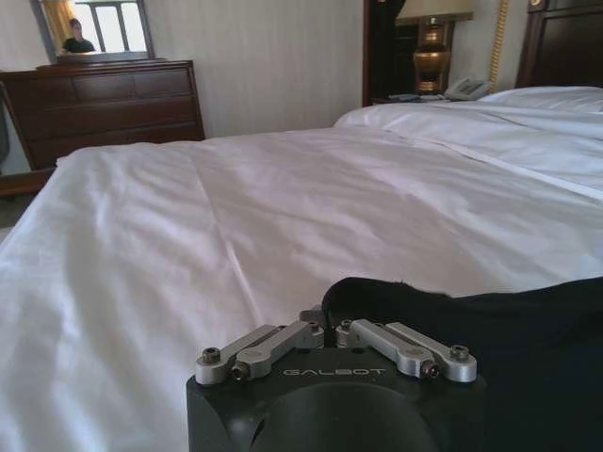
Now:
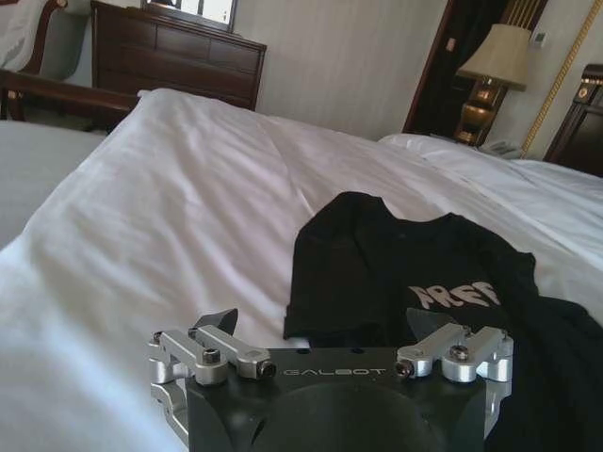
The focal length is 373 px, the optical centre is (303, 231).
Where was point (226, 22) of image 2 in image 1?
[146, 49]
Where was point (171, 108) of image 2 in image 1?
[81, 176]
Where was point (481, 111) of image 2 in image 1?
[435, 54]
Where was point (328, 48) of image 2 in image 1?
[258, 41]
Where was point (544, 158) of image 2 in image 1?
[515, 84]
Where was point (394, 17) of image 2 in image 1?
out of view
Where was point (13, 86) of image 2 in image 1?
out of view
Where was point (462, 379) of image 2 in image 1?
moved
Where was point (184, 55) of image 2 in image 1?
[110, 98]
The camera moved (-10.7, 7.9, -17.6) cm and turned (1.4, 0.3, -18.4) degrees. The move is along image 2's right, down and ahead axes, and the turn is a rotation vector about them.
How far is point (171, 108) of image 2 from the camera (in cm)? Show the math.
In image 1: (81, 176)
Lens distortion: small
Corrected for the turn = (81, 176) rotated by (-1.4, -0.3, 18.4) degrees = (107, 118)
Parallax in x = 107 - 171 = -64 px
Pixels from centre = 107 - 303 = -196 px
Depth = (focal length × move right - pixels from centre × move ahead) / parallax = (373 × (-10.7) - (-196) × (-17.6)) / (-64) = (-3991.1 - 3449.6) / (-64) = -7440.7 / (-64) = 116.3 cm
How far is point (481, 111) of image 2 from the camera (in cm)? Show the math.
In image 1: (435, 54)
Lens distortion: small
Corrected for the turn = (435, 54) rotated by (-1.4, -0.3, 18.4) degrees = (479, 115)
Parallax in y = 115 - 111 = 4 px, too small to triangulate
Depth ≈ 237.7 cm
